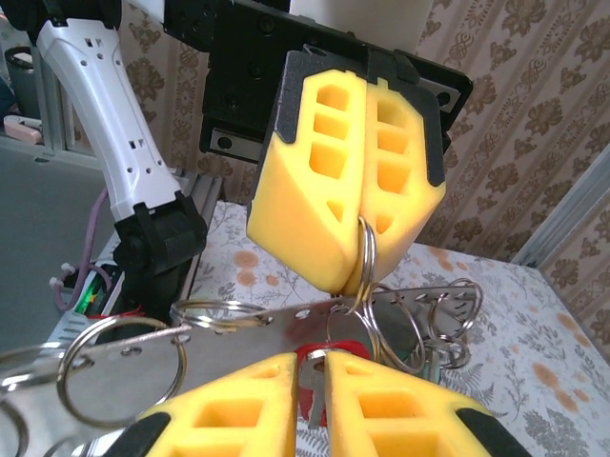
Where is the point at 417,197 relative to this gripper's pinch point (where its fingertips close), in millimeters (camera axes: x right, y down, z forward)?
(28, -44, 6)

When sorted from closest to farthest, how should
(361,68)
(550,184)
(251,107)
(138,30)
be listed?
(361,68), (251,107), (138,30), (550,184)

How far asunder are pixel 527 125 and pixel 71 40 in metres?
0.721

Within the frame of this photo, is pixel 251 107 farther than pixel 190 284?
No

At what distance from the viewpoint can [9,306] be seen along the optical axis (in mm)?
417

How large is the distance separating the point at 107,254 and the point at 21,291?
106mm

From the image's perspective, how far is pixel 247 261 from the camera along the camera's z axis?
582 mm

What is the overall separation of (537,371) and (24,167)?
2.894ft

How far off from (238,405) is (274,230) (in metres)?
0.045

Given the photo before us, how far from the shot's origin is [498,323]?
0.635m

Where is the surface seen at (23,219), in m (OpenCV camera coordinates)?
(-0.401, -0.012, 0.518)

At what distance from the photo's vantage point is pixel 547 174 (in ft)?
2.480

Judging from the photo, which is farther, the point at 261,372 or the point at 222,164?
the point at 222,164

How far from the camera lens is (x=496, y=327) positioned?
624 mm

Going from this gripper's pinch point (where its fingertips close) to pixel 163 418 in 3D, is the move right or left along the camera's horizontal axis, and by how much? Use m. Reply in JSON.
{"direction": "left", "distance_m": 0.026}

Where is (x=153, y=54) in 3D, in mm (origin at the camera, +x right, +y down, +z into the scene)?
(-248, -280, 594)

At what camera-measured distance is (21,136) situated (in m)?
0.649

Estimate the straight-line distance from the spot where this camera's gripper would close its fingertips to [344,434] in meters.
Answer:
0.036

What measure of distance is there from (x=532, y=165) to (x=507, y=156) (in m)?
0.060

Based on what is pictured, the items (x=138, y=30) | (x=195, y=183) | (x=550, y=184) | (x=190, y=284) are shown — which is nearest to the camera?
(x=190, y=284)

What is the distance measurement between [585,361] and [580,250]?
25.6 cm

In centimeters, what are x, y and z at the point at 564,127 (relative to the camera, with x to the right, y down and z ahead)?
(48.3, -19.0, 69.2)

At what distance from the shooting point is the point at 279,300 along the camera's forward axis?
538mm

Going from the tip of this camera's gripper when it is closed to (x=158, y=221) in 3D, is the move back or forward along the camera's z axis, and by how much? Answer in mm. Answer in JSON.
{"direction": "forward", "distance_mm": 291}

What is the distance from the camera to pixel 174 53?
59.4 centimetres

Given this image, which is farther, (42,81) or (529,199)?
(529,199)

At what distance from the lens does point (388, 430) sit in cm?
5.8
